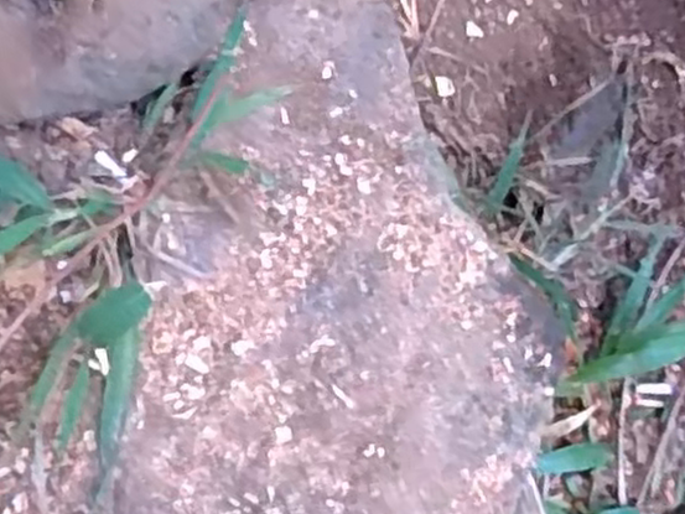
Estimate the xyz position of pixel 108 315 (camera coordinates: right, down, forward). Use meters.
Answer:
(-0.106, 0.026, 0.423)

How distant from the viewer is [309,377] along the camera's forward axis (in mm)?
465

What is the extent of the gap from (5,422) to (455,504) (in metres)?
0.23

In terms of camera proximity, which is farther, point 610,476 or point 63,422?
point 610,476

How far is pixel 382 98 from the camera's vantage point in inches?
19.53

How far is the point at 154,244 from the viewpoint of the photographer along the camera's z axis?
1.538 feet

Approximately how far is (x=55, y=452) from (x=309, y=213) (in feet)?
0.57

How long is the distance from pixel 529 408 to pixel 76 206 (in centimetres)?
25.5

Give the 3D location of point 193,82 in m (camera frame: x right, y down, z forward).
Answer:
(-0.078, -0.092, 0.492)

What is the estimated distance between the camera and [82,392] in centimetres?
46.3

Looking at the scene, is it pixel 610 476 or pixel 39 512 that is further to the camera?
pixel 610 476

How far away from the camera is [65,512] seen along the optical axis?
1.497ft

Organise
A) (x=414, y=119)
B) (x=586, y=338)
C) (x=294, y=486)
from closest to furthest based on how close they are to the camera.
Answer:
(x=294, y=486) → (x=414, y=119) → (x=586, y=338)

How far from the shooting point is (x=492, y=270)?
1.608 ft

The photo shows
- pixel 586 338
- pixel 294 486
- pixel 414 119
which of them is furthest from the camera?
pixel 586 338

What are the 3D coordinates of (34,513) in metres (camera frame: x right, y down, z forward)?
(-0.151, 0.126, 0.457)

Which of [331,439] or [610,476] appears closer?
[331,439]

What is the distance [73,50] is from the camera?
1.453ft

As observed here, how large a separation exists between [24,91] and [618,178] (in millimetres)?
413

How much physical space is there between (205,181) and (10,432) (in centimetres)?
15.9

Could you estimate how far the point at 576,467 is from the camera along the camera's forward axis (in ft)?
2.17

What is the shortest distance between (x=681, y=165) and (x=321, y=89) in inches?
13.05

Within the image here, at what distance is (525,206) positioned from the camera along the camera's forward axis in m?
0.62
